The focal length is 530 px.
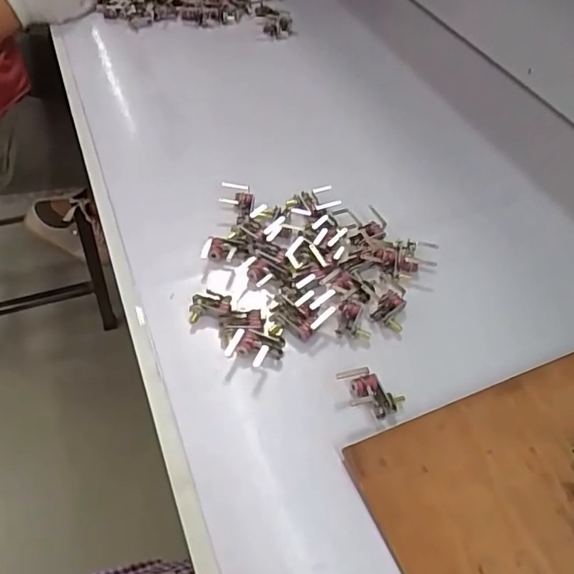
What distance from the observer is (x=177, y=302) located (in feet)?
1.472

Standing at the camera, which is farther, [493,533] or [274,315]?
[274,315]

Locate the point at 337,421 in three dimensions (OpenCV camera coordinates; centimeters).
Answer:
(3.7, 9.8, 39.1)

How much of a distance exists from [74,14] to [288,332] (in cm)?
63.8

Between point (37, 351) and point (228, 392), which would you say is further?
point (37, 351)

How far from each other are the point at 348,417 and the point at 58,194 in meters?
0.815

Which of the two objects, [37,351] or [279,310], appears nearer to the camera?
[279,310]

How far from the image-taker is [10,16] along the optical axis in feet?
2.423

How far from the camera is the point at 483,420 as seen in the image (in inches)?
15.31

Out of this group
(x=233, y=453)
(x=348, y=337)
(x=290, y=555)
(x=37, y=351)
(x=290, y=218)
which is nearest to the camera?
(x=290, y=555)

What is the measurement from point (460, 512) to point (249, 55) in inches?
27.02

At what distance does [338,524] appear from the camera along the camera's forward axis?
0.343 m

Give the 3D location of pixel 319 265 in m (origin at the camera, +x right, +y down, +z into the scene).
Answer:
(0.029, -0.019, 0.478)

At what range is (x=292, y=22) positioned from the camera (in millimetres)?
806

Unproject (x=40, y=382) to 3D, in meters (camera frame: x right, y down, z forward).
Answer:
(-0.615, 0.239, 1.332)

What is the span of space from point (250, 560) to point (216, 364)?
14.4 cm

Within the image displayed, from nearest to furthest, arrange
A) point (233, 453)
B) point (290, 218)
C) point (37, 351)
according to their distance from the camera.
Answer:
point (233, 453) → point (290, 218) → point (37, 351)

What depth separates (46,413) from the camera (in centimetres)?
134.6

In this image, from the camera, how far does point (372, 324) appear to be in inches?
17.79

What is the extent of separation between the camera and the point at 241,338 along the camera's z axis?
0.417 metres

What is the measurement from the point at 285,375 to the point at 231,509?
10.6 centimetres

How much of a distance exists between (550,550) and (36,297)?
1.155m

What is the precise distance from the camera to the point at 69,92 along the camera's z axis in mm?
632
